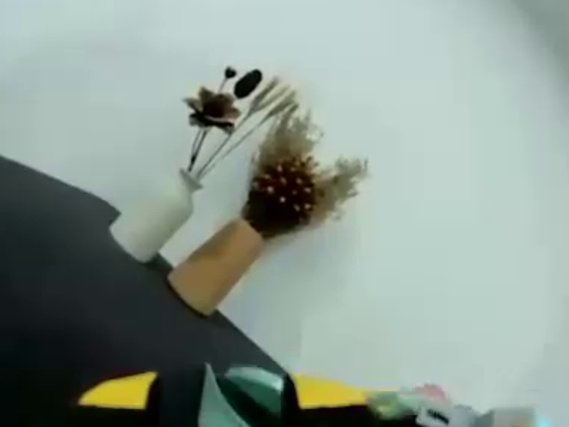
Prompt: Is the spot at pixel column 248, row 85 or the spot at pixel column 11, row 199 the nearer one?
Response: The spot at pixel column 11, row 199.

Prompt: In this photo, does the spot at pixel column 262, row 96 lie less than 10 inches from the point the shot was taken from? Return a boolean.
Response: False

Prompt: Please report the distance between the lens and the spot at pixel column 381, row 347. A rough figure will do.
Response: Roughly 24 inches.

